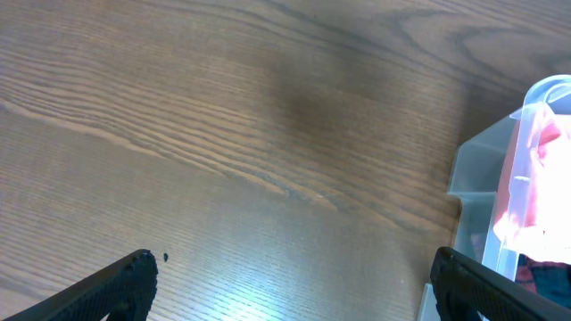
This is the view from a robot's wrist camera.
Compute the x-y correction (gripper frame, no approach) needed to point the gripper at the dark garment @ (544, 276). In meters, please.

It's 0.224 meters right and 0.127 meters down in the gripper's frame.

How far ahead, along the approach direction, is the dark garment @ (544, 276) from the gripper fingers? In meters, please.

Looks like 0.109 meters.

